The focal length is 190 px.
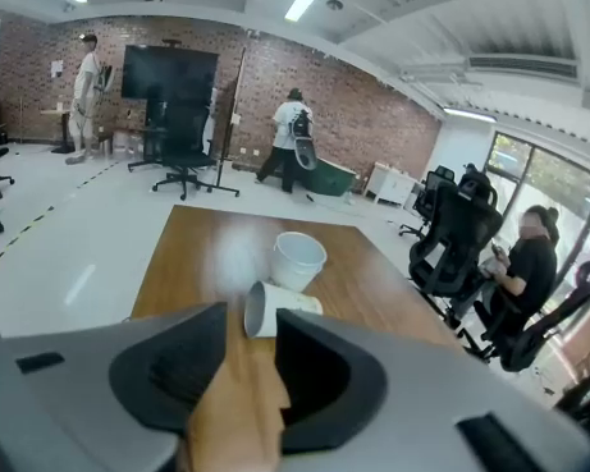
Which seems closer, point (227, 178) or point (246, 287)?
point (246, 287)

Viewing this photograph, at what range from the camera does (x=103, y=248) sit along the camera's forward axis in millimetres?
940

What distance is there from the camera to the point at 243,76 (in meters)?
2.404

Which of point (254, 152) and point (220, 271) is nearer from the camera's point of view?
point (220, 271)

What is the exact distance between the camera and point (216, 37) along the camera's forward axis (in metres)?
1.912

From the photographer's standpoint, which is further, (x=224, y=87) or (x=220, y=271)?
(x=224, y=87)

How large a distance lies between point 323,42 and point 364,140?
6.731 ft

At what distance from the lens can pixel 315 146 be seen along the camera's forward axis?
137.68 inches

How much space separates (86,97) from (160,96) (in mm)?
1315

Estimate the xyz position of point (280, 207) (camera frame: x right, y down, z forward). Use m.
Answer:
(-0.175, -0.357, 2.453)

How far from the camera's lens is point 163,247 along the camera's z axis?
0.311 m

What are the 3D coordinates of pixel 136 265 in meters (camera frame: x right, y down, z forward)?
(-1.003, 0.227, 0.994)

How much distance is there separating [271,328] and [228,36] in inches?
148.65

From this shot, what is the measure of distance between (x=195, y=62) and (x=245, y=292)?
2756 mm

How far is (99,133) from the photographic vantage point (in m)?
2.012

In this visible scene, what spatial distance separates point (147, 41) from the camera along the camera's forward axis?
1522 mm

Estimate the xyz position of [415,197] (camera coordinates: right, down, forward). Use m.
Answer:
(2.919, -0.832, 4.410)

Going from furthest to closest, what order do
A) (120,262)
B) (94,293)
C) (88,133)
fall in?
1. (88,133)
2. (120,262)
3. (94,293)

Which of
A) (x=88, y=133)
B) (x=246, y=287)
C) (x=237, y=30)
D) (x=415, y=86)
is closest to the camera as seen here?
(x=246, y=287)

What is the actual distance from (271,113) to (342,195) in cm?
201.7

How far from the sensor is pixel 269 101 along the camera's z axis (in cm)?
277.6

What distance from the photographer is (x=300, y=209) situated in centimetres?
263.0

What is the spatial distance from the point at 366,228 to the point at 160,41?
4.348 metres
